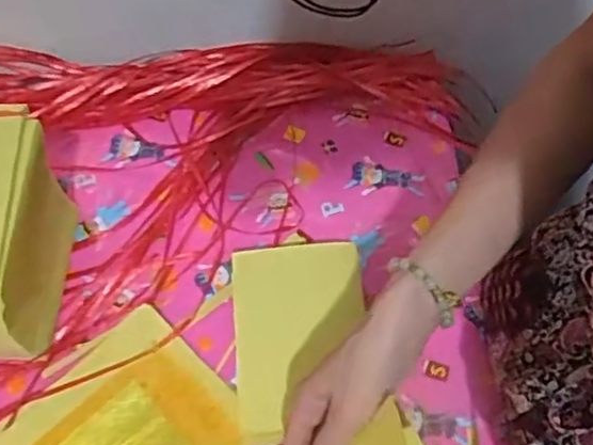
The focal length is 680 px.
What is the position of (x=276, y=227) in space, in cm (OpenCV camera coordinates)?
(-1.9, 0.5, 67.9)

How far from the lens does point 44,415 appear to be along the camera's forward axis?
60.1 cm

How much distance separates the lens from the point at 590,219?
38.3cm

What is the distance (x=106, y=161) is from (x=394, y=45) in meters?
0.33

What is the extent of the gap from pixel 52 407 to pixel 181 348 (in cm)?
11.9

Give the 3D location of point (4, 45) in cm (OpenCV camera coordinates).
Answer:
(-30.9, -18.8, 73.9)

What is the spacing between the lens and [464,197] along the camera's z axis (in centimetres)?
43.7

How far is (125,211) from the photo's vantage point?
0.70 m

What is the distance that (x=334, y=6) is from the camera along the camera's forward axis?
2.272 ft

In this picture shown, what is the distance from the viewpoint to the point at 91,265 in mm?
675

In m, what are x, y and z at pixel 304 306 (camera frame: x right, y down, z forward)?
(0.008, 0.073, 0.592)

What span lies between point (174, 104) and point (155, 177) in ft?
0.27

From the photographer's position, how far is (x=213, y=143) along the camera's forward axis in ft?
2.31

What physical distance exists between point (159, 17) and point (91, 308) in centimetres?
30.9

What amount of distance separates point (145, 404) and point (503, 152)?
37.8 centimetres

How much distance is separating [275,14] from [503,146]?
36.7 cm

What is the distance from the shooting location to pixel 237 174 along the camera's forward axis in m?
0.71

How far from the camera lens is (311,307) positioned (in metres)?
0.59
